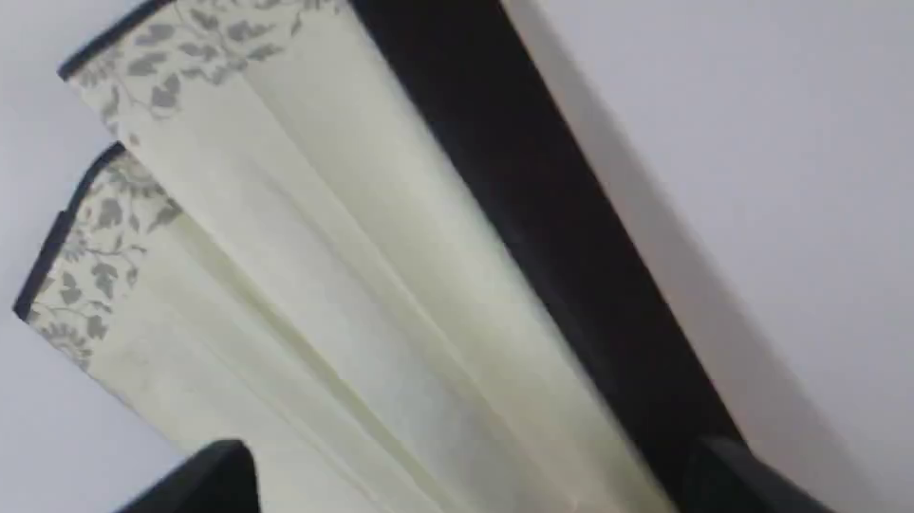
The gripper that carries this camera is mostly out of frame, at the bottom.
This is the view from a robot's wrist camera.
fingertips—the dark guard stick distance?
approx. 6.7 cm
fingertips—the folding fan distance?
approx. 7.4 cm
